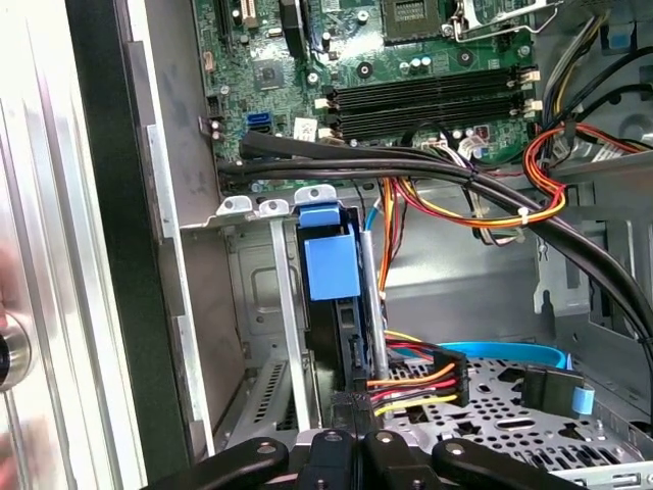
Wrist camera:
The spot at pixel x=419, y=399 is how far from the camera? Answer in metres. 0.175 m.
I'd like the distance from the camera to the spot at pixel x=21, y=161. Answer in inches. 13.0 in.
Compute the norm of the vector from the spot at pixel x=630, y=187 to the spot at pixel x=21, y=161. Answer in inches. 17.1 in.
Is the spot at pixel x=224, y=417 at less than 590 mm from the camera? Yep.
